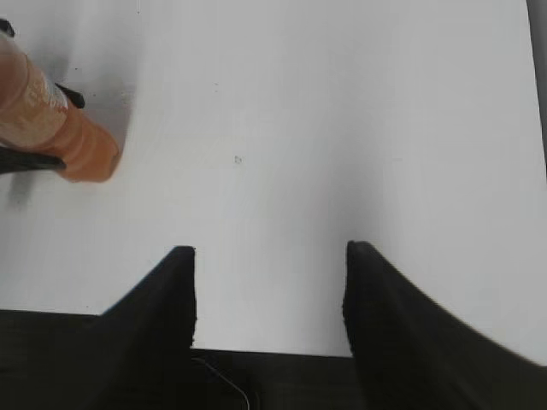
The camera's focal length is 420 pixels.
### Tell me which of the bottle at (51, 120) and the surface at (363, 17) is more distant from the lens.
the surface at (363, 17)

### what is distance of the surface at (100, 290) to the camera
about 41.3 cm

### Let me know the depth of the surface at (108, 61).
about 47.2 cm

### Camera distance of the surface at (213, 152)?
about 44.8 cm

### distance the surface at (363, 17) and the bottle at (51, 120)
about 35.3 cm

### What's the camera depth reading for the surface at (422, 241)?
about 42.6 cm

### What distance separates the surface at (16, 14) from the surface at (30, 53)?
about 5.4 cm

